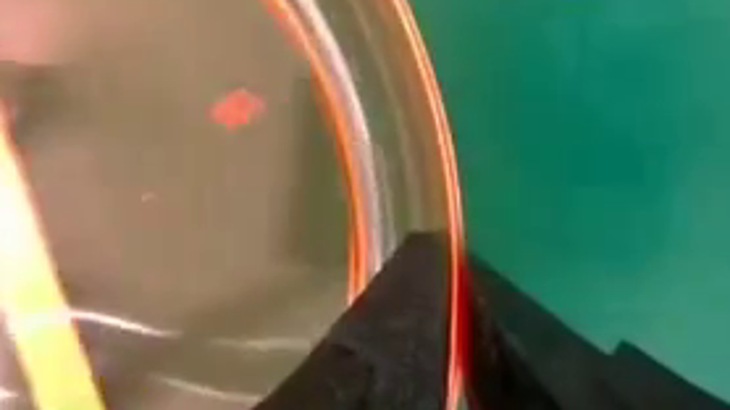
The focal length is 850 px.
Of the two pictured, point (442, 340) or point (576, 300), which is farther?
point (576, 300)

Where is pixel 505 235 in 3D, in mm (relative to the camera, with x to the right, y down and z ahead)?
(21, 4, 128)

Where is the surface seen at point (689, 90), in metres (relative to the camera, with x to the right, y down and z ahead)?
(0.046, -0.016, 0.119)

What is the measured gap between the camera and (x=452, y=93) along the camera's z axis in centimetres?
12.5

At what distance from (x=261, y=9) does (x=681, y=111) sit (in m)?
0.062

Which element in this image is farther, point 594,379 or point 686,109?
point 686,109

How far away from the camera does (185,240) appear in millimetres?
131

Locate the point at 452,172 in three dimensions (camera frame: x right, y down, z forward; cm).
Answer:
(1.3, -0.5, 12.5)

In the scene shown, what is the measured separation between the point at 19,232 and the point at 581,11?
0.304 feet

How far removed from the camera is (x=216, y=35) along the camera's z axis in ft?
0.408

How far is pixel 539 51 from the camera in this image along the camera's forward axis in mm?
122

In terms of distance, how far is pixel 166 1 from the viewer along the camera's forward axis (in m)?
0.124

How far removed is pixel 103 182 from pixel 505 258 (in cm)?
6.2

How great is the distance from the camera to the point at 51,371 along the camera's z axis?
0.139 meters

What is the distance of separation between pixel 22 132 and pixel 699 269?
10.4 centimetres

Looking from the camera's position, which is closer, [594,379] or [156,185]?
[594,379]

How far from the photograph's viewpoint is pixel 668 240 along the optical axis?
0.124 m

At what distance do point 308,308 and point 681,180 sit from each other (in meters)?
0.058

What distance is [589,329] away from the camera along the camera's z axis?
12.9 centimetres

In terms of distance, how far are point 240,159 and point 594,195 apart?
0.172ft

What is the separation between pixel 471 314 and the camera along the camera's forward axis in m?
0.090
